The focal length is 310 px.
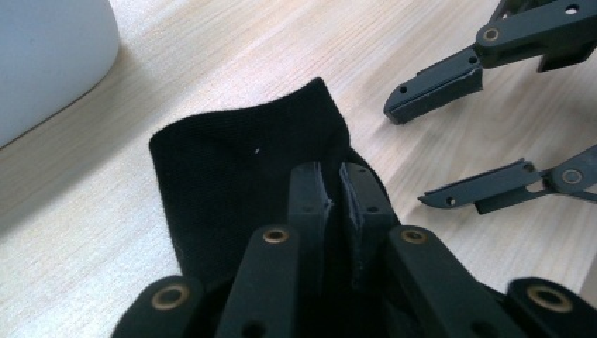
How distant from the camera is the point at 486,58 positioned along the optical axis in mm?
121

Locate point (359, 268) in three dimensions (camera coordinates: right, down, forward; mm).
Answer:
(16, 25, 78)

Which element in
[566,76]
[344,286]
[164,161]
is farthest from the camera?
[566,76]

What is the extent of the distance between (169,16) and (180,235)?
11.0cm

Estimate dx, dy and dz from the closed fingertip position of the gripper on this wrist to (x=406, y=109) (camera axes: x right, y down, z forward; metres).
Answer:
(0.038, -0.034, 0.022)

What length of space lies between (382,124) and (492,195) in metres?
0.058

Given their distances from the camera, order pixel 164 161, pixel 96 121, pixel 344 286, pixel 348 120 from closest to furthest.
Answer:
1. pixel 344 286
2. pixel 164 161
3. pixel 96 121
4. pixel 348 120

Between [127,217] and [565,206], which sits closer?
[127,217]

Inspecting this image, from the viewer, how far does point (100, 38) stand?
0.111 m

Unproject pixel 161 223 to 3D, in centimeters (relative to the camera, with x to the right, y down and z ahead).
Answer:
(-5.1, 2.0, 11.4)

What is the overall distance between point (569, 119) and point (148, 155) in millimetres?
224

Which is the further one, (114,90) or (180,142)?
(114,90)

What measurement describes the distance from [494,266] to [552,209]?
0.048 meters

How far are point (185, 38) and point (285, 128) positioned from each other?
7.5 cm

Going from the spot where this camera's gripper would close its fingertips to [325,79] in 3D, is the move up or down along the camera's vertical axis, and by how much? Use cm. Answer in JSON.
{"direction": "up", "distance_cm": 5.2}

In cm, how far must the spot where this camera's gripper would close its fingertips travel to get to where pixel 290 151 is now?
1.9

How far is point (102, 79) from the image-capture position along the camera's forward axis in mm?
125

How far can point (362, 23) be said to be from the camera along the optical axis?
0.552 feet

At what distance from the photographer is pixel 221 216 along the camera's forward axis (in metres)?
0.105

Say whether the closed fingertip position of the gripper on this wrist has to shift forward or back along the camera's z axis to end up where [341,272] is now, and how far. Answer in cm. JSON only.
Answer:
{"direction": "back", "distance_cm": 3.0}

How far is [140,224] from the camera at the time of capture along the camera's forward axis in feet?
0.378

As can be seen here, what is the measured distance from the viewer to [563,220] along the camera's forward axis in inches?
5.97

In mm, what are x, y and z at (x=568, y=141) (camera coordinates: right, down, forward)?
(151, -16, 170)

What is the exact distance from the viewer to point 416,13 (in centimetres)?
17.9

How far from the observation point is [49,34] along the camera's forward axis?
0.093m

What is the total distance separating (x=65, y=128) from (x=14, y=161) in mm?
20
